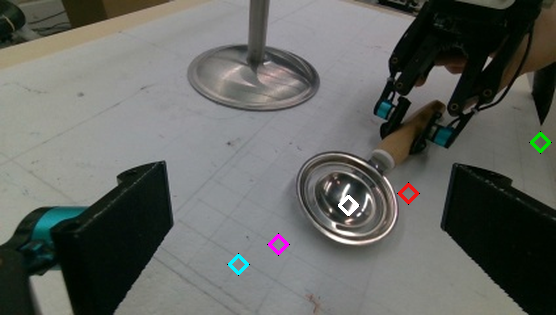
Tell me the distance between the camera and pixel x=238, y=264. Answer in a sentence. That's 16.6 centimetres.
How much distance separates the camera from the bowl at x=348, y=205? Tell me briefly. Maybe 19.9 centimetres.
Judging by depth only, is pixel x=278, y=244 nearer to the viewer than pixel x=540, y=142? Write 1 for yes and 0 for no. 1
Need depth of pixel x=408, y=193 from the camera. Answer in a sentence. It's 22.2 centimetres away.
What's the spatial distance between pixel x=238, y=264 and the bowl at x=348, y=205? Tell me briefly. Straight line: 8.4 centimetres.
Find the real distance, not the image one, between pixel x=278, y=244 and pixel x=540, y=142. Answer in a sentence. I'd say 30.9 centimetres.
